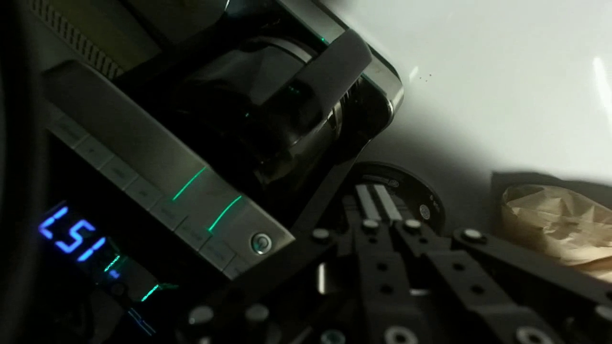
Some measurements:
closer one? the surface at (549, 156) / the surface at (297, 248) -> The surface at (297, 248)
Work out which of the surface at (141, 193) and the surface at (506, 231) is closer to the camera. -> The surface at (141, 193)
What's the camera's distance to the surface at (273, 81)? -> ~28.2 cm
